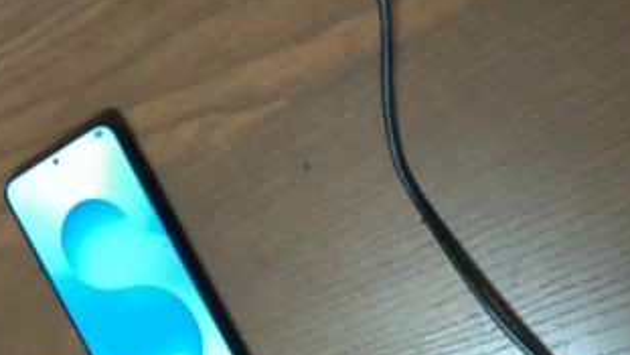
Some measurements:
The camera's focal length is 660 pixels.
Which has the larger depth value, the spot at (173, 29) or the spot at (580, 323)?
The spot at (173, 29).
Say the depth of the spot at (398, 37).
0.278 meters.
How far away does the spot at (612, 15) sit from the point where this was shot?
0.249 meters.
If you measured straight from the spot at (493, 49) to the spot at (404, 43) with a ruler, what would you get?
0.038 meters.
